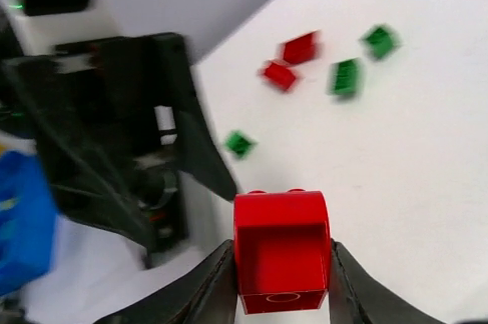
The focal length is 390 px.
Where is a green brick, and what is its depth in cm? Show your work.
Position in the image: (380, 40)
Edge pixels: (372, 29), (388, 53)
Size in pixels = sqrt((388 - 372)**2 + (53 - 29)**2) = 29 px
Physical size ~ 3.8 cm
Depth = focal length * physical size / size in pixels = 390 * 3.8 / 29 = 51.1 cm
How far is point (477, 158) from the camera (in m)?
0.39
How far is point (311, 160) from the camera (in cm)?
50.9
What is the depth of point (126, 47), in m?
0.25
